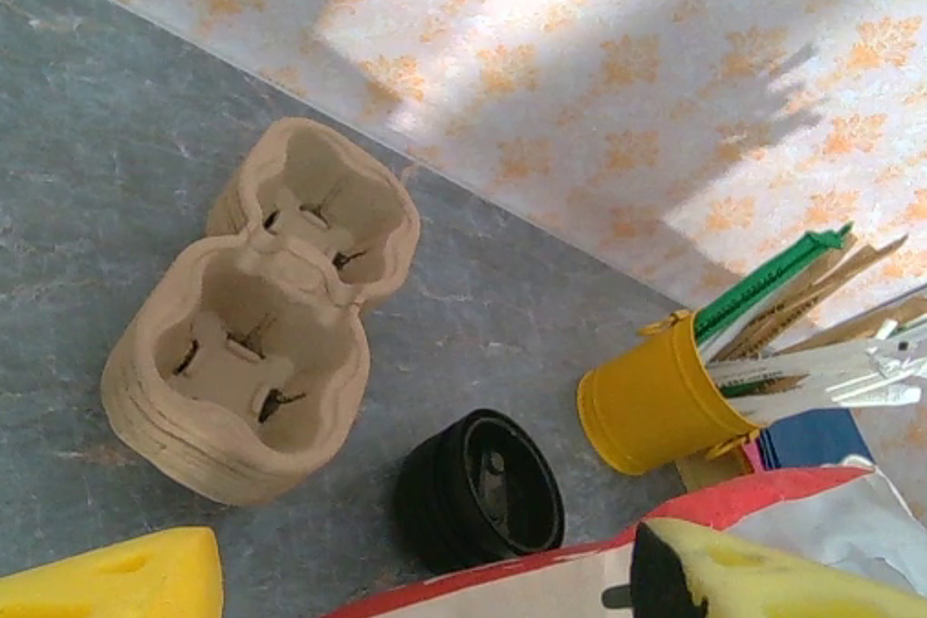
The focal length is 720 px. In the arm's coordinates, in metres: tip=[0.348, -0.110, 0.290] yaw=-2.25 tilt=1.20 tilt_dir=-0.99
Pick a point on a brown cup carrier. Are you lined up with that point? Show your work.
Brown cup carrier: at (233, 382)
Where the gripper would land, going straight down: below the picture
Gap right in the picture: about 0.056 m
Gap up in the picture: about 0.149 m
Picture right, in the arm's axes = (cos(yaw), sin(yaw)) = (cos(-2.25), sin(-2.25)) = (-0.628, -0.778)
Picture up, in the arm's axes = (-sin(yaw), cos(yaw)) = (0.778, -0.628)
Move = gap right * picture right + gap up * picture up = 0.056 * (-0.628, -0.778) + 0.149 * (0.778, -0.628) = (0.081, -0.137) m
Goal = tip + move = (0.348, -0.110) + (0.081, -0.137) = (0.429, -0.247) m
Distance to move = sqrt(0.081^2 + (-0.137)^2) = 0.159 m
Lined up (within 0.02 m)? 0.159 >= 0.02, so no
